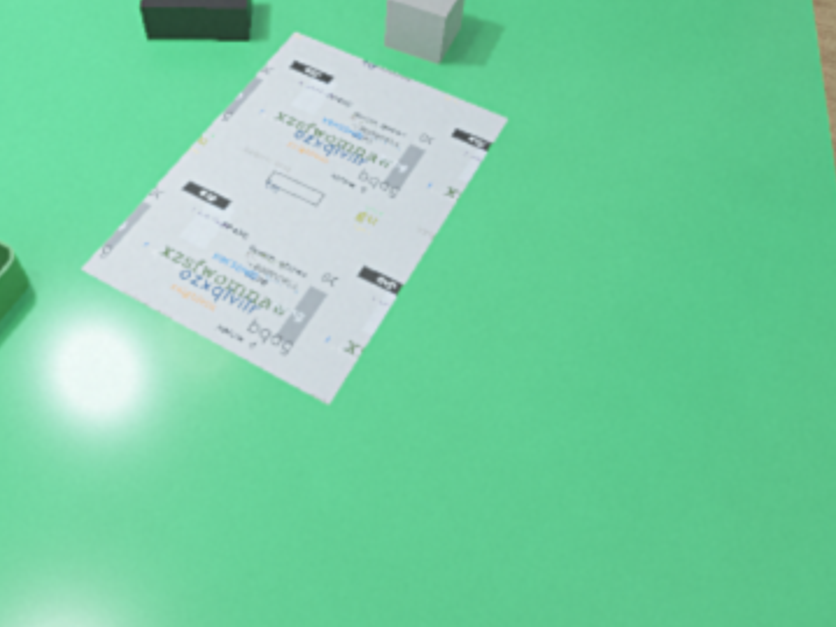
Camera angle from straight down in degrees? 30°
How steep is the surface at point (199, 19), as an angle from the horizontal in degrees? 89°
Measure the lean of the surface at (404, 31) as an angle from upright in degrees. 0°
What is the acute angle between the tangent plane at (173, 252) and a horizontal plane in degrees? 0°
